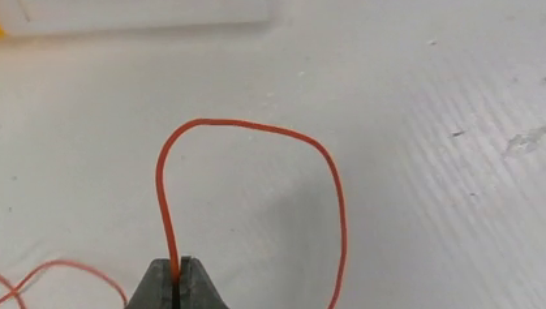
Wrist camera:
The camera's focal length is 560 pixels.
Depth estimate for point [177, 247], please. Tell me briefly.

Close to 25.7 cm.

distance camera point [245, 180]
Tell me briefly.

About 25.3 cm from the camera.

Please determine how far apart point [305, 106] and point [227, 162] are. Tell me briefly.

About 4.2 cm, straight-line.

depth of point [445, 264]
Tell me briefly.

About 23.9 cm.

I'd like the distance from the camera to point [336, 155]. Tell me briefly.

Depth: 24.7 cm.

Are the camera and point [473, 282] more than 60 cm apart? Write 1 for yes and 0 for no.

0

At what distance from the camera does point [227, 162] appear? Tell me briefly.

Roughly 25.5 cm from the viewpoint.

